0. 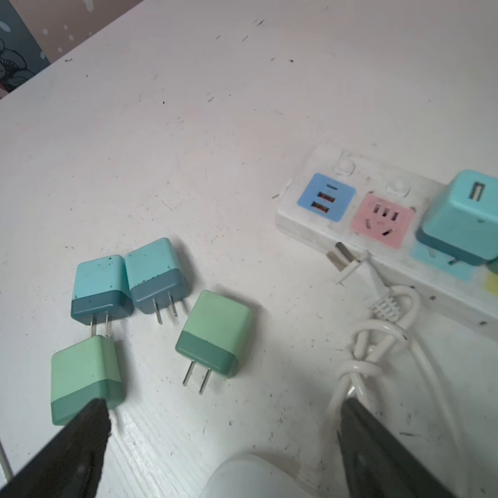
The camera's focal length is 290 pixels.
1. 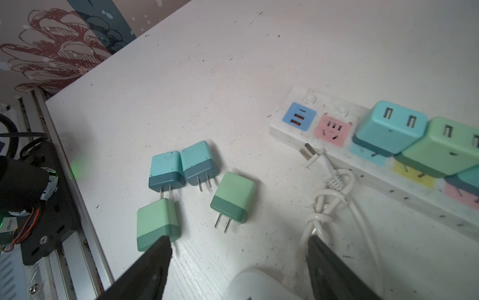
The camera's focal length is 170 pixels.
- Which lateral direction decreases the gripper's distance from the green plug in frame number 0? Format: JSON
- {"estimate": "left"}
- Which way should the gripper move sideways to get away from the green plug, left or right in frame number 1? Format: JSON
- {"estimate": "right"}
